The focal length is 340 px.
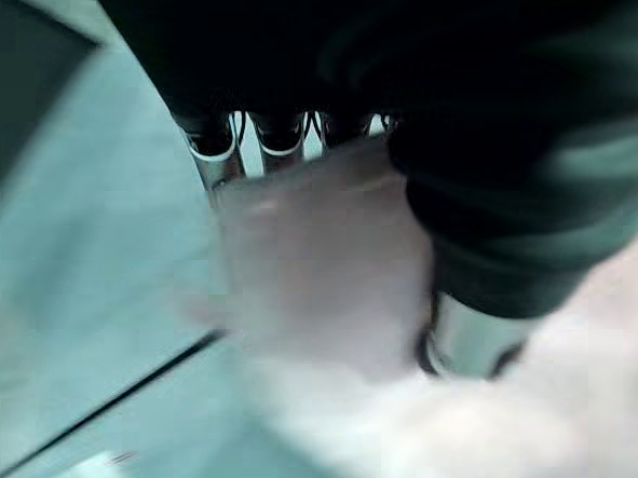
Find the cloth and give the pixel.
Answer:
(323, 264)

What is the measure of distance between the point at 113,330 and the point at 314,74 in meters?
0.212

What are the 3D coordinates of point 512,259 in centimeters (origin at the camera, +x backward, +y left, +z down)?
(-6.2, -3.6, 0.4)

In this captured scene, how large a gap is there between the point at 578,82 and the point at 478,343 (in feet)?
0.207

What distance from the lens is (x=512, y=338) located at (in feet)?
0.264

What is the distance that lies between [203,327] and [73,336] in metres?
0.086

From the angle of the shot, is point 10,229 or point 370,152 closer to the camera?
point 370,152

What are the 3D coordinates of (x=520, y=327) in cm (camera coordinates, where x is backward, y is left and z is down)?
(-7.6, -4.6, 2.0)

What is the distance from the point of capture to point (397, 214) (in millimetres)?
111

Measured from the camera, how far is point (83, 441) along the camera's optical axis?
0.200 m

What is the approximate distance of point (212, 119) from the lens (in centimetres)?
10.4

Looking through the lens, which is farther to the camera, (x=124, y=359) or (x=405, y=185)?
(x=124, y=359)

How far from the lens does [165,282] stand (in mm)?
219

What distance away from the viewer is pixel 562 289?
65 mm

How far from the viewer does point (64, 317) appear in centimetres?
21.9

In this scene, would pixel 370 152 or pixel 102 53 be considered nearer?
pixel 370 152

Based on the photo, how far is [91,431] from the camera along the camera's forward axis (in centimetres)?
20.1

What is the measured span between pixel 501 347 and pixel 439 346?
1.7 cm
